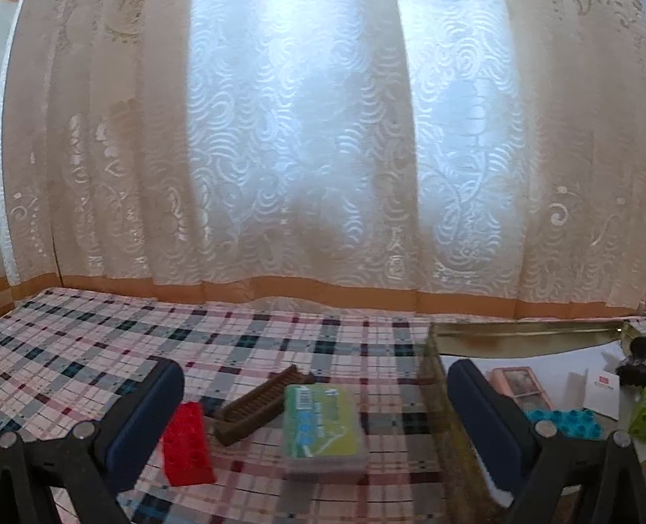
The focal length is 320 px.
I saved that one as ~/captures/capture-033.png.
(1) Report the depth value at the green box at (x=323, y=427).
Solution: Maybe 18.6 centimeters.
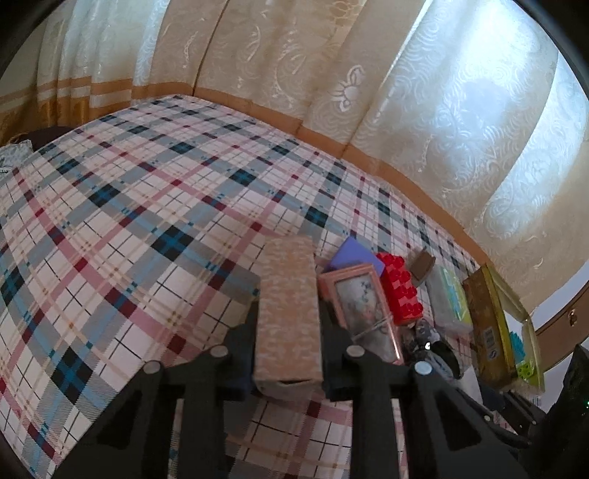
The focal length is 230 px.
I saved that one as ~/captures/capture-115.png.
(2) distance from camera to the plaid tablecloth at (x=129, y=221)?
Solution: 13.1 centimeters or so.
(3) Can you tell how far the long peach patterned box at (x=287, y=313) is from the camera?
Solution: The long peach patterned box at (x=287, y=313) sits about 9.5 centimeters away.
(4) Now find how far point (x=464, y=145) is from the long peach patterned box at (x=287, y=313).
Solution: It comes to 39.2 centimeters.
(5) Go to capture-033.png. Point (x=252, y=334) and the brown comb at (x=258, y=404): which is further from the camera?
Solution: Point (x=252, y=334) is the farther one.
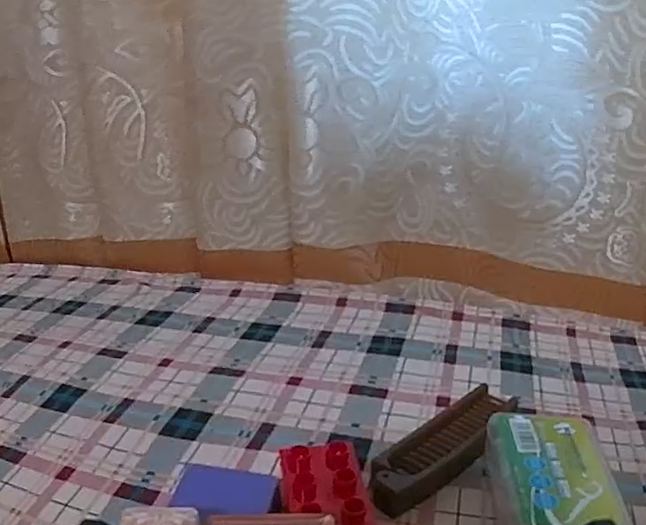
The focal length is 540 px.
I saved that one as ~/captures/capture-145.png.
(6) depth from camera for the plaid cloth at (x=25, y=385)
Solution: Close to 29.2 centimeters.
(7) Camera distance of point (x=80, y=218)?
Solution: Maybe 46.6 centimeters.
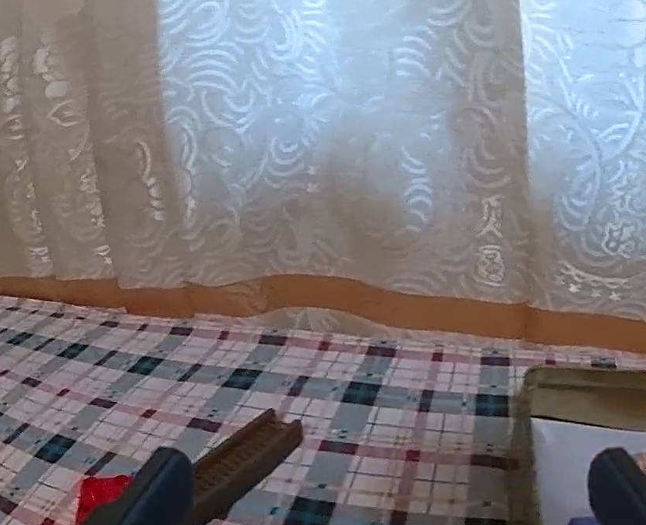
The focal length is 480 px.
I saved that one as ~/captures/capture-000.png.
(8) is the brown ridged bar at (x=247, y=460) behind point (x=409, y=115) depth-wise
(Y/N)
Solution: N.
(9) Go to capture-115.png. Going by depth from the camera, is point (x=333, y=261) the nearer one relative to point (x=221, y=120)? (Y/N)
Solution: Y.
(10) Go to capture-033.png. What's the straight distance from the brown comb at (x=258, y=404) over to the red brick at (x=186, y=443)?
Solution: The distance is about 6.6 centimeters.
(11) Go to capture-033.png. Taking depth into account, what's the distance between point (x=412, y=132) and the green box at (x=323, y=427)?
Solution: That's roughly 29.9 centimeters.
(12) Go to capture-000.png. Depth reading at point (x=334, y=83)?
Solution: 34.8 centimeters, roughly.
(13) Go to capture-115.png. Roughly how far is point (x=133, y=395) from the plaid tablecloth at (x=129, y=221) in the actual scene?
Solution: Best guess: 12.4 centimeters.
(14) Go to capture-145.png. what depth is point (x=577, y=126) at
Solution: Approximately 33.4 centimeters.
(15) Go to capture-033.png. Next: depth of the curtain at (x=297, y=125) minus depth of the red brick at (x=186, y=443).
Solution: by 19.7 centimeters
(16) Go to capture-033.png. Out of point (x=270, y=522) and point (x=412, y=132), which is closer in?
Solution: That would be point (x=270, y=522).
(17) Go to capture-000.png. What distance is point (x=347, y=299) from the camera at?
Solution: Close to 38.9 centimeters.
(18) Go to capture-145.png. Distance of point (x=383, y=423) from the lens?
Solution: Point (x=383, y=423) sits about 26.3 centimeters away.
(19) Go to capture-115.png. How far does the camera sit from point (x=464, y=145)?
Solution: I'd estimate 25.7 centimeters.
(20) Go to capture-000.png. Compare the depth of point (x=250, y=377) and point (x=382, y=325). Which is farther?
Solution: The more distant is point (x=382, y=325).
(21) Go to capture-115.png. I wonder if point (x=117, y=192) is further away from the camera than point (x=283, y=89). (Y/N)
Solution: N.
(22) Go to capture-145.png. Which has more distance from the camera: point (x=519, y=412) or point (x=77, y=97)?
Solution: Point (x=77, y=97) is more distant.
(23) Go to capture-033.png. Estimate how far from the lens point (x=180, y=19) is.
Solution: Maybe 27.5 centimeters.
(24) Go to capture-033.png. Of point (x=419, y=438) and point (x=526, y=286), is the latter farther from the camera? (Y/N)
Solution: Y.
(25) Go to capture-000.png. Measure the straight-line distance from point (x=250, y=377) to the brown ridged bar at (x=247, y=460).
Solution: About 10.0 centimeters.
